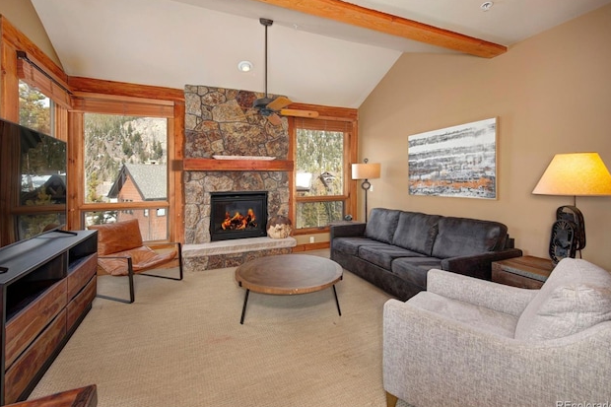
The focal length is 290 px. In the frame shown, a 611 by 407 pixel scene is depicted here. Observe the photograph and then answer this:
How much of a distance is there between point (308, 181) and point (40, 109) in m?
3.79

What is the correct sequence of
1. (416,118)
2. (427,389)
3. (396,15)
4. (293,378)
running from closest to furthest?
1. (427,389)
2. (293,378)
3. (396,15)
4. (416,118)

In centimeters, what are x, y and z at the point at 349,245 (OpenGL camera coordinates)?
(60, -58, -403)

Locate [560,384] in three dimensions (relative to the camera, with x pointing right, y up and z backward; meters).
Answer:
(0.97, -0.69, -1.13)

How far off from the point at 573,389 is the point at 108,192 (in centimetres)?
490

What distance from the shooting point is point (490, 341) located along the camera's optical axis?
4.20 feet

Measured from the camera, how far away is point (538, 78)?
2.91 metres

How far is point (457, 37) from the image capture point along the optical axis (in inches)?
114

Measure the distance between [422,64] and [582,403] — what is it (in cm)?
419

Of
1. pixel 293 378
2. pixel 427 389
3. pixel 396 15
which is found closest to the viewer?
pixel 427 389

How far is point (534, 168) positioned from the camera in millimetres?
2971

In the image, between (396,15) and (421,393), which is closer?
(421,393)

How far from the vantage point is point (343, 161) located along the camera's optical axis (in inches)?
227

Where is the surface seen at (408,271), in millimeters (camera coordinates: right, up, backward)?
(1026, -677, -2930)

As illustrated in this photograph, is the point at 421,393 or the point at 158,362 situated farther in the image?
the point at 158,362

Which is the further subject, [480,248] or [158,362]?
[480,248]

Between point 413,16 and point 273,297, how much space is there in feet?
10.2

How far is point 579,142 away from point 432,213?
1776 millimetres

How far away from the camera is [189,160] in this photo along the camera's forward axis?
4281 mm

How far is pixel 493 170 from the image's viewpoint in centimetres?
332

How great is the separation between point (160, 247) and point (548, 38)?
5.24 m

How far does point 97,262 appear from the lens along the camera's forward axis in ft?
10.3

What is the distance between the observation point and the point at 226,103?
4600mm
